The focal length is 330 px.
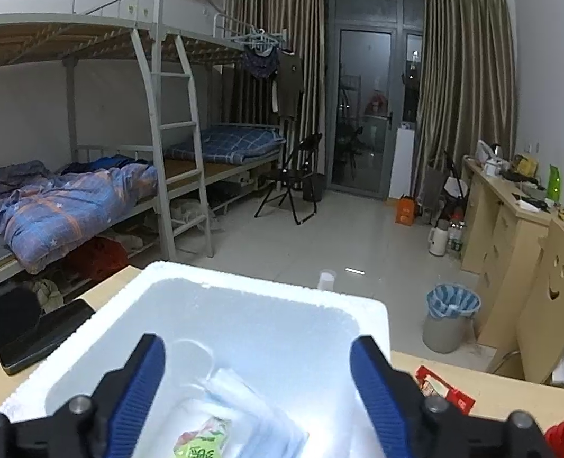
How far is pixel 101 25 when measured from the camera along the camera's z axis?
3.837ft

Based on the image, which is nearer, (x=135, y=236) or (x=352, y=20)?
(x=135, y=236)

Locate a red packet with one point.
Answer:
(440, 386)

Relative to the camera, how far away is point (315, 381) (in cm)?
21.9

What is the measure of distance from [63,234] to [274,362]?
3.974 ft

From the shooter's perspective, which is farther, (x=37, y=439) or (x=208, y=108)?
(x=208, y=108)

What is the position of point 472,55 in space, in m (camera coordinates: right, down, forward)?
(1.930, -1.766, 2.507)

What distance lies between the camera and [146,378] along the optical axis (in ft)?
0.288

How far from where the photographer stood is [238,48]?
231.4 centimetres

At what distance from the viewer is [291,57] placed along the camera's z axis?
297.8 centimetres

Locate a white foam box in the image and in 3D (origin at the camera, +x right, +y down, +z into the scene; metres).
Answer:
[283, 301], at (0.001, 0.048, 0.211)

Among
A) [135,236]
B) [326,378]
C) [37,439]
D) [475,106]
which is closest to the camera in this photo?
[37,439]

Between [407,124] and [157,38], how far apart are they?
8.693 feet

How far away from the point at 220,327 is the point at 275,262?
1894 mm

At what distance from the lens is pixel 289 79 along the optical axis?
305.8cm

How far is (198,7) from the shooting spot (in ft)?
9.702

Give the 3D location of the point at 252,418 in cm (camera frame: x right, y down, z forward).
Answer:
(-2.1, 14.7, 22.1)

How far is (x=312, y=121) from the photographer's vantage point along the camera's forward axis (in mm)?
3417

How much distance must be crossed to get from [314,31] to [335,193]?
6.110ft

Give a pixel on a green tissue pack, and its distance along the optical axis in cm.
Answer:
[200,455], 18.1 cm
